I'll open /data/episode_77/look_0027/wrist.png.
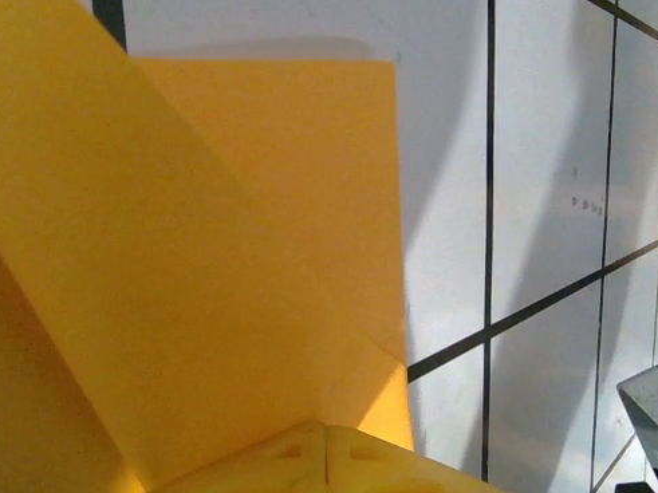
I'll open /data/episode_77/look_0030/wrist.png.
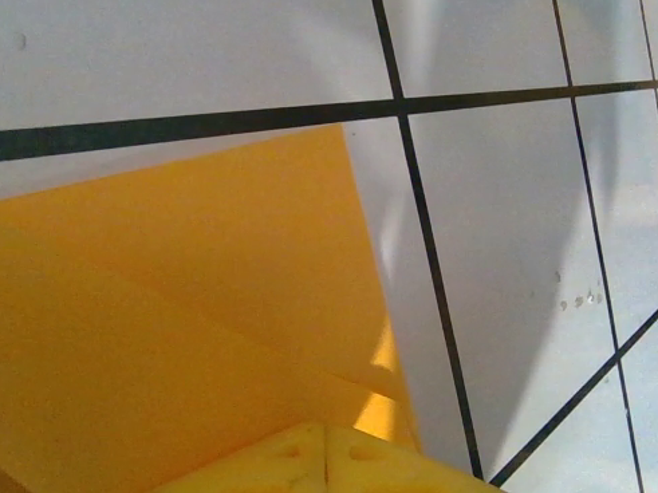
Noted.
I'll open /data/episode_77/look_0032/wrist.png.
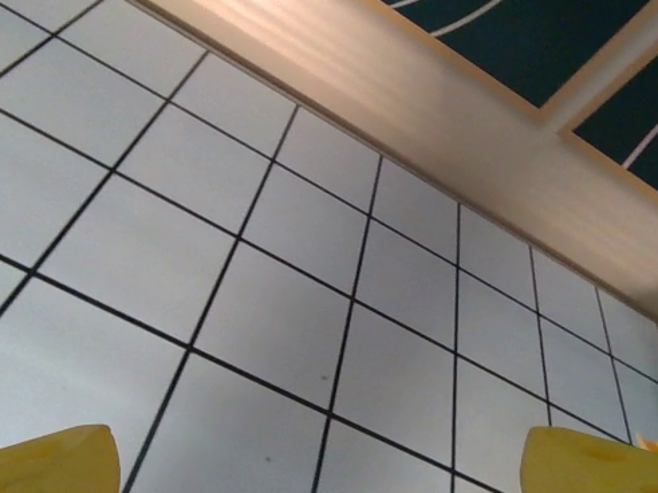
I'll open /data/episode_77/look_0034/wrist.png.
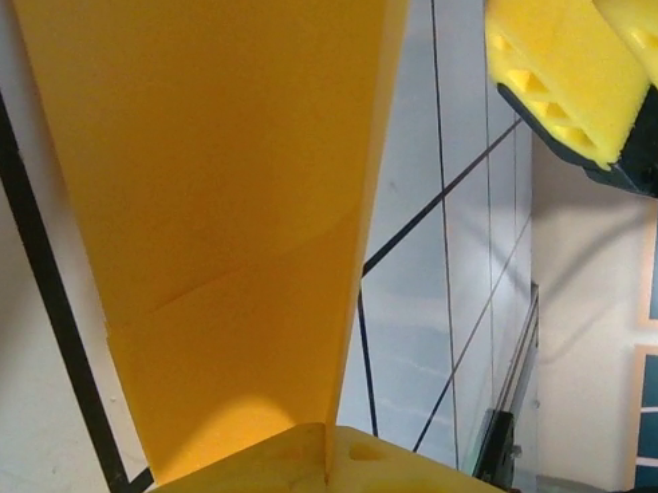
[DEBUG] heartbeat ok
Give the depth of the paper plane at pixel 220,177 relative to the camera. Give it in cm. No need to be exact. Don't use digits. ten centimetres
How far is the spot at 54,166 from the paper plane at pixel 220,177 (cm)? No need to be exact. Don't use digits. three centimetres
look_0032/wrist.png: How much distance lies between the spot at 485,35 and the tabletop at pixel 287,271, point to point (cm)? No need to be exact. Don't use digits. twenty-nine centimetres
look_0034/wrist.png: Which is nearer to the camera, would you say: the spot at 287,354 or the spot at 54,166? the spot at 54,166
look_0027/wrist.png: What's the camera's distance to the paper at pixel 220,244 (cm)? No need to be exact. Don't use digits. seven centimetres
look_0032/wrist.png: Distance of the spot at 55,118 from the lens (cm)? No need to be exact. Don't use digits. thirty-seven centimetres
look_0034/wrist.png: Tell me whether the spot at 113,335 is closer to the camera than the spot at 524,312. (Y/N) Y
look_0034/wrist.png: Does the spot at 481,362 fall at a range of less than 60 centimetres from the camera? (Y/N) Y
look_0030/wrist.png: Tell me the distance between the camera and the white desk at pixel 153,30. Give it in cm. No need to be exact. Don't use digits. nine centimetres
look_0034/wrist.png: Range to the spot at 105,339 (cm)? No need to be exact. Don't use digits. nine centimetres
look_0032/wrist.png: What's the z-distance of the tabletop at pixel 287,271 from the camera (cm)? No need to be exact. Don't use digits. thirty-nine centimetres
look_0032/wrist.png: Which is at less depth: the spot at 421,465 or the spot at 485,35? the spot at 421,465
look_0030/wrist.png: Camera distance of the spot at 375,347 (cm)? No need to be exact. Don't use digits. eleven centimetres
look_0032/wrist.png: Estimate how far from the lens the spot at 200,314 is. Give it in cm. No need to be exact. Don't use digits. thirty-three centimetres
